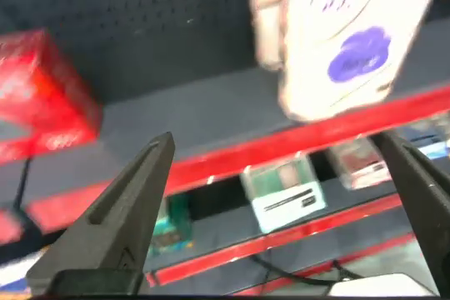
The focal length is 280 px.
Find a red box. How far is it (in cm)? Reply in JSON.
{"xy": [44, 102], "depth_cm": 30.1}
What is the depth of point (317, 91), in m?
0.320
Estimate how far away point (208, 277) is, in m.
0.933
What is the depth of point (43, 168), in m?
0.342
